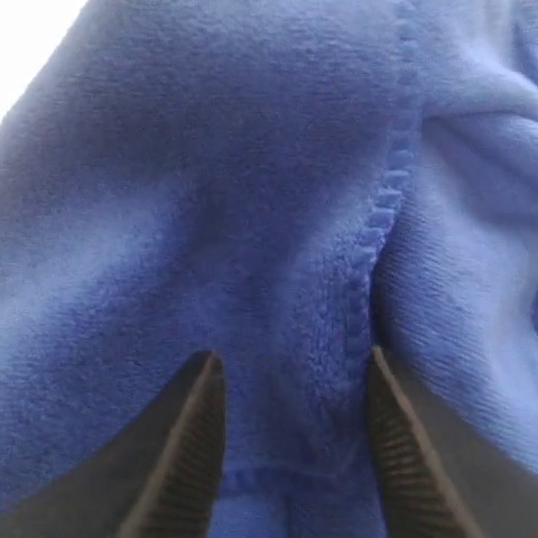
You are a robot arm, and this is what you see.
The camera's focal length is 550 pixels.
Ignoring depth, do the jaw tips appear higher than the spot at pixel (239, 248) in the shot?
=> No.
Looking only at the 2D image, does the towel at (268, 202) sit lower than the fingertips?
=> No.
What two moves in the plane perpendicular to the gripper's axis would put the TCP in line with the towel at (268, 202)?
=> The in-plane displacement from the gripper axis to the towel at (268, 202) amounts to 0.6 centimeters left and 3.6 centimeters up.
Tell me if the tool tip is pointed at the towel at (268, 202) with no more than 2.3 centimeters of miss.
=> No
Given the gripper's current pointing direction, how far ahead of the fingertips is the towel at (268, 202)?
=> The forward distance from the fingertips along the gripper's pointing direction to the towel at (268, 202) is 2.3 centimeters.
